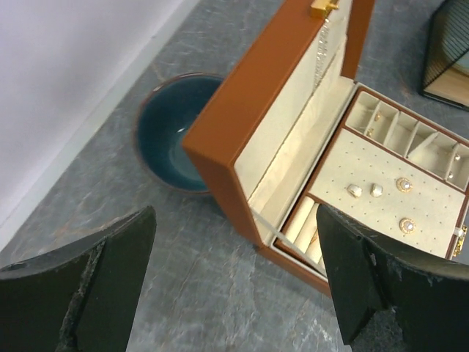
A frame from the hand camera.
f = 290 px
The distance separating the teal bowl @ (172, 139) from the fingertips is 22.3 cm.
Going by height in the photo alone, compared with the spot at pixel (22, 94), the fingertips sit lower.
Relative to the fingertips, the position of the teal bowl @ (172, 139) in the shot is higher.
